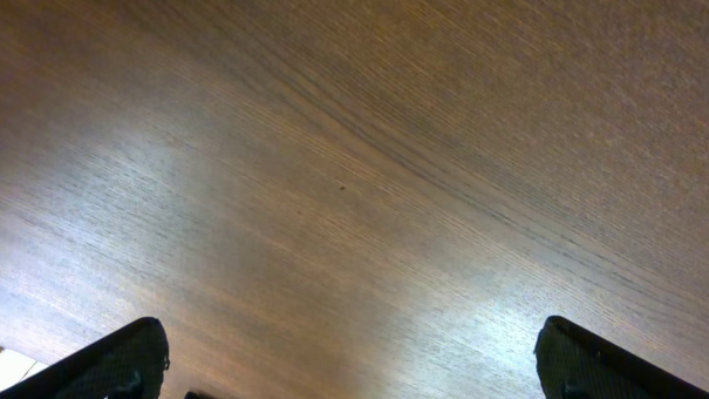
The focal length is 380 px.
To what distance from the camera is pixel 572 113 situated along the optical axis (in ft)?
0.763

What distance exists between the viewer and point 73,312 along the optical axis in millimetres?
362

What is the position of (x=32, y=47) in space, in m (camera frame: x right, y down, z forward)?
(-0.217, -0.102, 0.254)

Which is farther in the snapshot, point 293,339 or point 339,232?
point 293,339

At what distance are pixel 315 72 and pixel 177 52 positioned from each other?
91 millimetres

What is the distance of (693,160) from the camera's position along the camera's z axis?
0.775 ft

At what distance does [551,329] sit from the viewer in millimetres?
89

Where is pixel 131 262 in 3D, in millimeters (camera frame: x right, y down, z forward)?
(-191, 54, 325)

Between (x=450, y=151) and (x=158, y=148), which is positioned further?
(x=158, y=148)

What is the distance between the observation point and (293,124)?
0.841 feet

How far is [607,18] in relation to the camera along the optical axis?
0.686ft

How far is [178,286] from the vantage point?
331mm

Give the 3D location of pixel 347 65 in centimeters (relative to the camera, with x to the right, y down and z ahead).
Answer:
(-0.4, -8.3, 23.6)

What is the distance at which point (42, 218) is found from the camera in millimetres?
316

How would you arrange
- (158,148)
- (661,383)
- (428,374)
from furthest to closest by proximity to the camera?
(428,374) > (158,148) > (661,383)

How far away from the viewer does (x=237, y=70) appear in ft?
0.805

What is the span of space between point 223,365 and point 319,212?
20.2cm

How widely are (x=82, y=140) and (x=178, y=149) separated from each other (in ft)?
0.246

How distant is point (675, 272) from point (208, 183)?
13.67 inches

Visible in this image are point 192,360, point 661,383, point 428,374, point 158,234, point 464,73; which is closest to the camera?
point 661,383

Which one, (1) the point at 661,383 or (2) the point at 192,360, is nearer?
(1) the point at 661,383

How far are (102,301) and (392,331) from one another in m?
0.267

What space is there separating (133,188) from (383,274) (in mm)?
206
